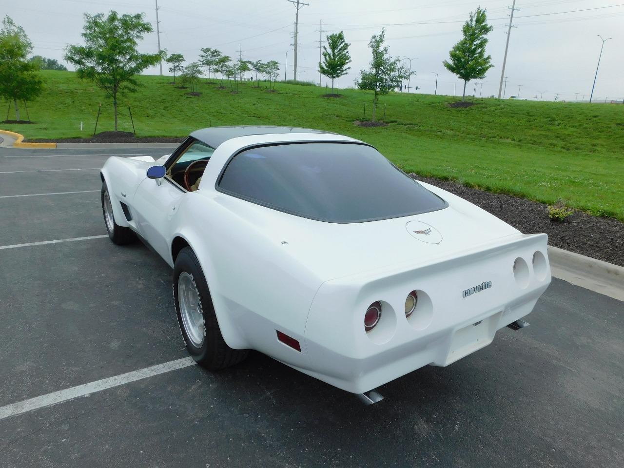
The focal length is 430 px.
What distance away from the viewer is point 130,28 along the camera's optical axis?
17.6m

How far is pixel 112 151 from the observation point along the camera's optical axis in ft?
50.0

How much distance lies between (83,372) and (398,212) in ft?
7.36

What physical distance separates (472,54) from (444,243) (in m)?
31.8

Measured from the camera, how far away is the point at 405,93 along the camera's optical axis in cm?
4797

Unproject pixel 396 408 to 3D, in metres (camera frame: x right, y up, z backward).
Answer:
(0.49, -1.02, -2.51)

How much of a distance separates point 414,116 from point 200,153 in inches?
1103

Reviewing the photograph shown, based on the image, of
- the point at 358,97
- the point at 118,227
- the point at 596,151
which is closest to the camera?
the point at 118,227

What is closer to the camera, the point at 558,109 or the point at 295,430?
the point at 295,430

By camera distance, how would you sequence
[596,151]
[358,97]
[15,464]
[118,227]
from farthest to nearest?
[358,97], [596,151], [118,227], [15,464]

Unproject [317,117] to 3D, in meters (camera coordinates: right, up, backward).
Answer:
(0.37, 7.80, -28.72)

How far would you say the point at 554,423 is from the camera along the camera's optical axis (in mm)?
2436

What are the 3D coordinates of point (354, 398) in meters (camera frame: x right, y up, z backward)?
(0.26, -1.00, -2.60)

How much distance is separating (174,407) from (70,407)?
573 mm

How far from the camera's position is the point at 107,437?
7.21ft

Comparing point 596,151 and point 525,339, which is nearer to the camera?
point 525,339

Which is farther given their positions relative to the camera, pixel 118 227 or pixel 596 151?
pixel 596 151

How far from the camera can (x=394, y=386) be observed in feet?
8.89

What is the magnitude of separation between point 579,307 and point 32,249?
228 inches

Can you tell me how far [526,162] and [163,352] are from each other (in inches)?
602

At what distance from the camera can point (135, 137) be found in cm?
1805

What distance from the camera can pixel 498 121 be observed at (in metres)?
27.4

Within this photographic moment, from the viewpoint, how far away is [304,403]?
2.51 meters
